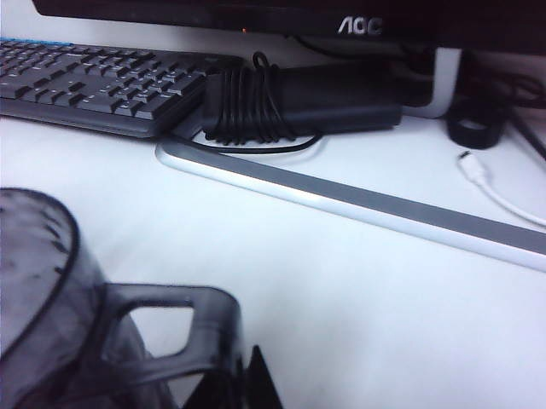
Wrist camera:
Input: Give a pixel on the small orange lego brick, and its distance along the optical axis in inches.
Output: This photo doesn't show any small orange lego brick.
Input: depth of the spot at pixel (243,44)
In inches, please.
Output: 14.3 in
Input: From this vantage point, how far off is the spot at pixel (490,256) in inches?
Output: 7.9 in
